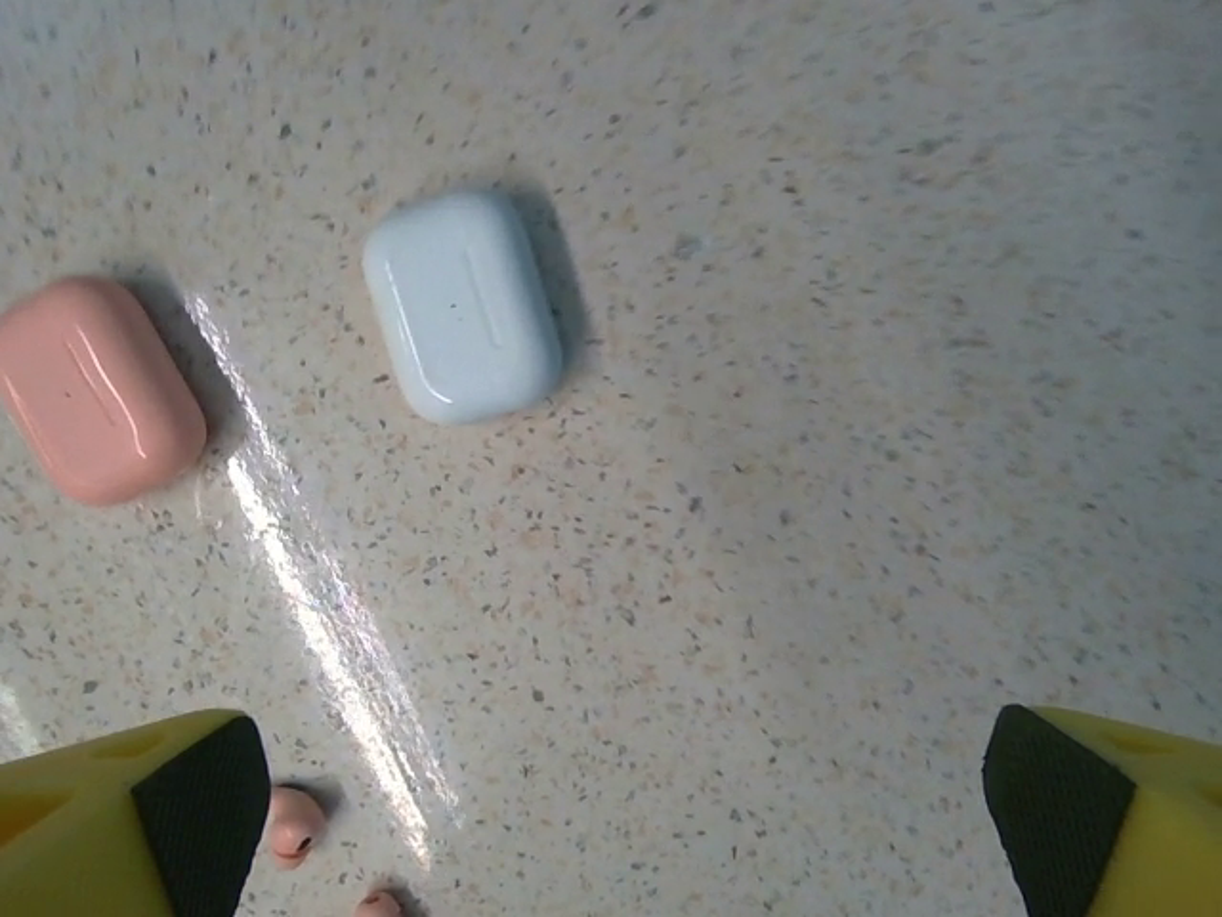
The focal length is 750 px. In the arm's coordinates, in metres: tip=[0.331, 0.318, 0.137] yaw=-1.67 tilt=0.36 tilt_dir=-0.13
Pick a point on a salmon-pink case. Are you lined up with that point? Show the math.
Salmon-pink case: at (98, 386)
Where the gripper would land: (617, 543)
Offset right in the picture: about -0.137 m
Offset up in the picture: about 0.047 m
Picture right, in the arm's axes = (cos(yaw), sin(yaw)) = (cos(-1.67), sin(-1.67)) = (-0.099, -0.995)
Picture up, in the arm's axes = (-sin(yaw), cos(yaw)) = (0.995, -0.099)
Move = offset right * picture right + offset up * picture up = -0.137 * (-0.099, -0.995) + 0.047 * (0.995, -0.099) = (0.060, 0.132) m
Target = tip + move = (0.331, 0.318) + (0.060, 0.132) = (0.391, 0.450) m
Distance to move = sqrt(0.060^2 + 0.132^2) = 0.145 m
Lined up (within 0.02 m)? 0.145 >= 0.02, so no
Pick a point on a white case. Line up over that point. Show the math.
White case: at (464, 304)
Where the gripper would land: (617, 543)
Offset right in the picture: about -0.039 m
Offset up in the picture: about 0.066 m
Picture right, in the arm's axes = (cos(yaw), sin(yaw)) = (cos(-1.67), sin(-1.67)) = (-0.099, -0.995)
Picture up, in the arm's axes = (-sin(yaw), cos(yaw)) = (0.995, -0.099)
Move = offset right * picture right + offset up * picture up = -0.039 * (-0.099, -0.995) + 0.066 * (0.995, -0.099) = (0.070, 0.032) m
Target = tip + move = (0.331, 0.318) + (0.070, 0.032) = (0.401, 0.350) m
Distance to move = sqrt(0.070^2 + 0.032^2) = 0.077 m
Lined up before the move (within 0.02 m)? 0.077 >= 0.02, so no
